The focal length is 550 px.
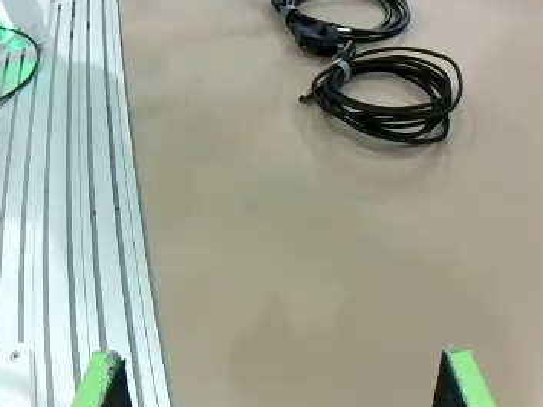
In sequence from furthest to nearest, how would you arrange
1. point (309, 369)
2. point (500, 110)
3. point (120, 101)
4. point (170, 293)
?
1. point (120, 101)
2. point (500, 110)
3. point (170, 293)
4. point (309, 369)

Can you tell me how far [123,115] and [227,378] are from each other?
1.660 ft

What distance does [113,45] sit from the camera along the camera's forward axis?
2.909 feet

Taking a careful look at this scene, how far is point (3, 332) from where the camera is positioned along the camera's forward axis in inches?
20.97

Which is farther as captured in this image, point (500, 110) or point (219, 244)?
point (500, 110)

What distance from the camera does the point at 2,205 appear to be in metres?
0.655

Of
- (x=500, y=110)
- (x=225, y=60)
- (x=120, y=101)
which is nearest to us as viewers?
(x=500, y=110)

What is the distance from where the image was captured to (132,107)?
1.768 feet

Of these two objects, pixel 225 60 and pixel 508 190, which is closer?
pixel 508 190

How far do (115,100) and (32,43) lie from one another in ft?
0.839

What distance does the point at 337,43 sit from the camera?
22.21 inches

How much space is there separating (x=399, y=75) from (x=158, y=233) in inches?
11.81

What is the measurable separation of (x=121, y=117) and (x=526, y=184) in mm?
540

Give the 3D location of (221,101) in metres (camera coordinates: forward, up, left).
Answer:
(0.537, 0.100, 0.049)

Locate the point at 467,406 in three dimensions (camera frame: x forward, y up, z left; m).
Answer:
(0.108, -0.043, -0.042)

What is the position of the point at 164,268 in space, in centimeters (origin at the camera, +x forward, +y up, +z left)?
(40.8, -4.8, 8.0)

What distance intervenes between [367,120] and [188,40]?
0.249 meters

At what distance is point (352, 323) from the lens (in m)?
0.374

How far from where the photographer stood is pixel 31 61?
870 millimetres

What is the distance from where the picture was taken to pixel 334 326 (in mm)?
372

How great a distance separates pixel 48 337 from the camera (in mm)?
529

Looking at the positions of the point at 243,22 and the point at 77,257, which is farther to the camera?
the point at 243,22
